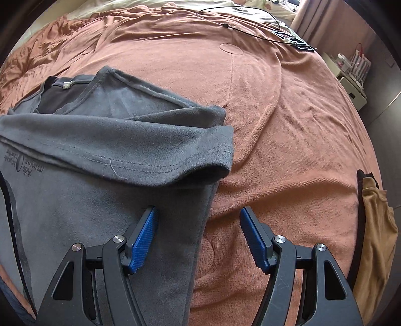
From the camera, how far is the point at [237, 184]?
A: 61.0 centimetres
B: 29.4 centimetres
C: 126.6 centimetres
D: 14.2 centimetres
D
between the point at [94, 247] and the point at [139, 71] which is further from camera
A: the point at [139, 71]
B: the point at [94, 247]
A
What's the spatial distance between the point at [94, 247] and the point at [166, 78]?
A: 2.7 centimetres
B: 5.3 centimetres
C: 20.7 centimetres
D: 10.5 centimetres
C
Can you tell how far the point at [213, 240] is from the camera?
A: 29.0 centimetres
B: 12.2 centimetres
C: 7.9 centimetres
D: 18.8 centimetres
B
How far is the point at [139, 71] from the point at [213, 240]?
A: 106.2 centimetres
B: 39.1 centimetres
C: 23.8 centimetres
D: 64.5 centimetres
C
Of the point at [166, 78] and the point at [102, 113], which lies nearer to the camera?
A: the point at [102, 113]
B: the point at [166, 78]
A
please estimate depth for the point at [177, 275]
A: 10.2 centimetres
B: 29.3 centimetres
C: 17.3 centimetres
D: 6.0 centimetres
A
